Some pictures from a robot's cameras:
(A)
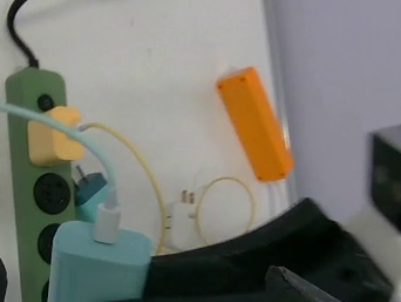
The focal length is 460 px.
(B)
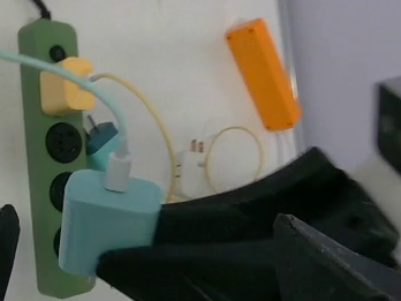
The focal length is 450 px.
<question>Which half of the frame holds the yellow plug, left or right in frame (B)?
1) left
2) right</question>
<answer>1) left</answer>
